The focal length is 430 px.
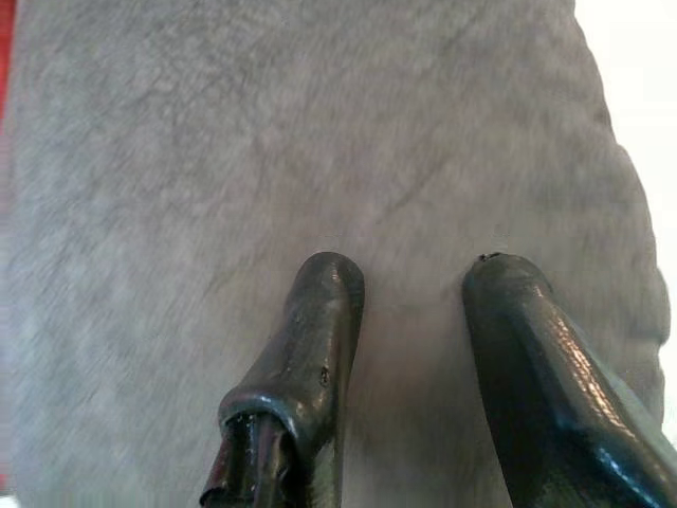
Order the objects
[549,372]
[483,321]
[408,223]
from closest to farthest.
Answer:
[549,372], [483,321], [408,223]

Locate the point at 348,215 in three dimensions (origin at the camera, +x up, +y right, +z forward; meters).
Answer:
(0.009, 0.003, 0.108)

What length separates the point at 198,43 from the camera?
0.12 meters

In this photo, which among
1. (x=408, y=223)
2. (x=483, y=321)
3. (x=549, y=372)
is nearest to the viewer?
(x=549, y=372)

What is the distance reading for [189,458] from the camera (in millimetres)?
110

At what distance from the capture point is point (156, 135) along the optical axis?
0.12 m

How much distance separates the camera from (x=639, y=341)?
0.305 feet

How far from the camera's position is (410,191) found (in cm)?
10.7

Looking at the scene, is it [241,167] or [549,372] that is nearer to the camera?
[549,372]

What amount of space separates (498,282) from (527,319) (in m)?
0.02

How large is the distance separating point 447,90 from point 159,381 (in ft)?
0.35

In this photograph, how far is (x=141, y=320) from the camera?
0.374ft

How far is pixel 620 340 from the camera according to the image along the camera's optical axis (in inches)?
3.72

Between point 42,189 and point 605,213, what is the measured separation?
0.500ft

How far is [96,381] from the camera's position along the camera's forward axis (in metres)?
0.12

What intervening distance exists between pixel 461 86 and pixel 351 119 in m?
0.03

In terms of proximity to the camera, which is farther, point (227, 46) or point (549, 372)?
point (227, 46)

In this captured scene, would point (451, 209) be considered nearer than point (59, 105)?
Yes

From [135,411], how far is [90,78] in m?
0.09

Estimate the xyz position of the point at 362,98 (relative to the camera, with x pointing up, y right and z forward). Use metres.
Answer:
(0.039, 0.007, 0.110)

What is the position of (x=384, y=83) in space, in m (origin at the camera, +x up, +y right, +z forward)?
(0.043, 0.012, 0.110)

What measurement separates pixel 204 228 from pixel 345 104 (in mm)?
49

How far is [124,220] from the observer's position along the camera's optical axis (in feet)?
0.39
